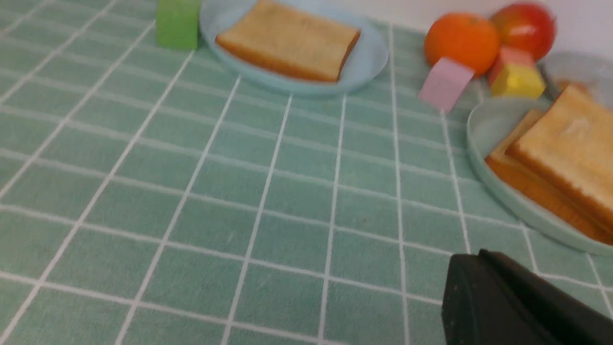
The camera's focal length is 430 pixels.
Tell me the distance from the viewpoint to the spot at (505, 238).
30.6cm
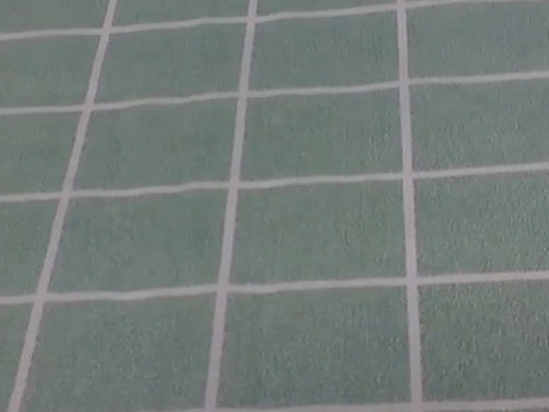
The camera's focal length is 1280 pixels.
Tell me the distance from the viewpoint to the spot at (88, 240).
34.6cm
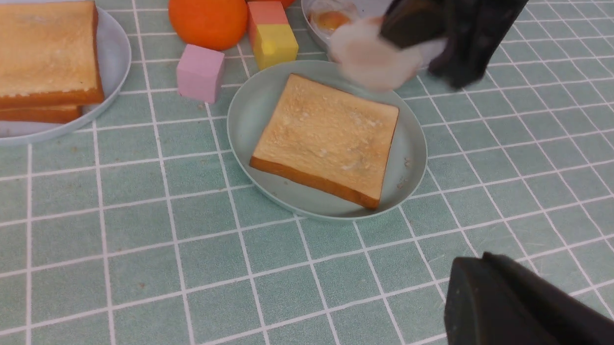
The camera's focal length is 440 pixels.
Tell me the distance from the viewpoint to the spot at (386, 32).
30.7cm
